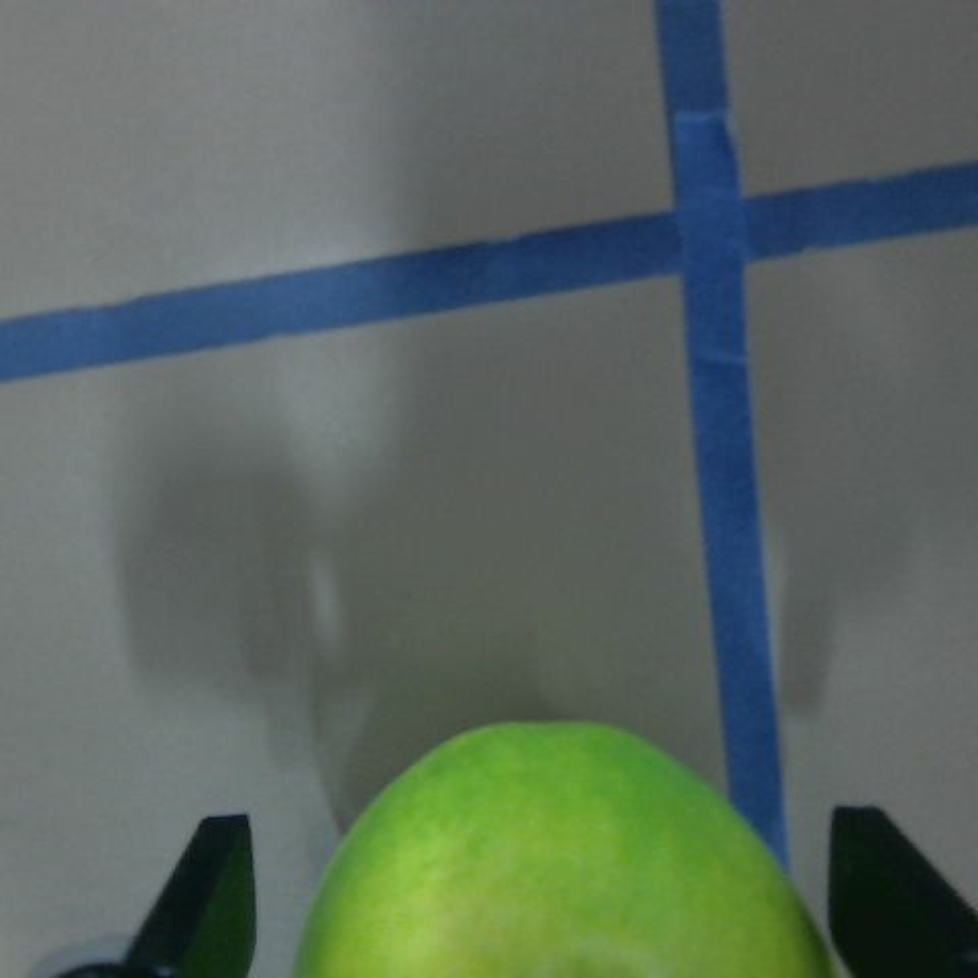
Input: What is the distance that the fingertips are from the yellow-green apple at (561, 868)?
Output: approx 33mm
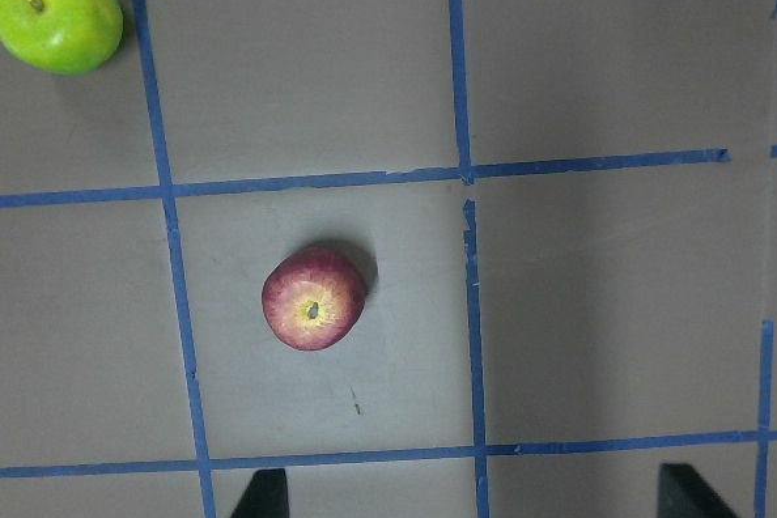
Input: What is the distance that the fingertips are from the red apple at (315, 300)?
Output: approx 293mm
